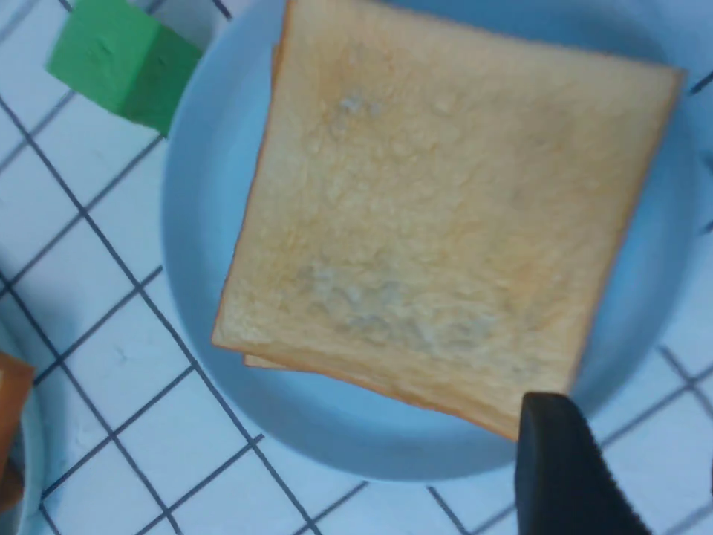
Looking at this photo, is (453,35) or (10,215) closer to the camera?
(453,35)

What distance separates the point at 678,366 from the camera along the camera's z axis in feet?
0.75

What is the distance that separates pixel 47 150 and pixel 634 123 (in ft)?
0.77

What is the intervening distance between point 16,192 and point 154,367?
9.9cm

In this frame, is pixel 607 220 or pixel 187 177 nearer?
pixel 607 220

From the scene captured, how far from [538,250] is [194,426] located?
0.531 ft

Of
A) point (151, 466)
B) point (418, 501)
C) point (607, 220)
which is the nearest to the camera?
point (607, 220)

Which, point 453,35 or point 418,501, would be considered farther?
point 418,501

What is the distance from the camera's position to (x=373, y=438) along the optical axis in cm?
25.0

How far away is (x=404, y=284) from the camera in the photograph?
20.8 cm

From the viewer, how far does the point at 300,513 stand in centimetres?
26.7

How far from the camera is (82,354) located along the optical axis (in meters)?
0.29

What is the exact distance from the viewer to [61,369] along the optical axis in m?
0.29

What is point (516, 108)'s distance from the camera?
0.632 feet

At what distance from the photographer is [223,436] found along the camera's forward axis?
276mm

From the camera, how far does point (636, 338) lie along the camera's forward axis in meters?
0.22

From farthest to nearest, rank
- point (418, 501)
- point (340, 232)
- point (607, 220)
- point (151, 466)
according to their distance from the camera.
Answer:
point (151, 466) > point (418, 501) > point (340, 232) > point (607, 220)

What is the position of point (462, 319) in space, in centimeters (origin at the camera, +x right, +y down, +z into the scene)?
(3.2, 1.6, 20.4)

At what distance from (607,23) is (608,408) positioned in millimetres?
131

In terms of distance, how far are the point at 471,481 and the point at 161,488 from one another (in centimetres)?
13.0

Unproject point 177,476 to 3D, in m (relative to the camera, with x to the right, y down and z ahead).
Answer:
(-0.074, 0.087, 0.281)

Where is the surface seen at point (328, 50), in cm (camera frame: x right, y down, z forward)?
(-0.8, -6.6, 20.6)

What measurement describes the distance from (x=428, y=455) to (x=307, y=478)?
5.4 centimetres
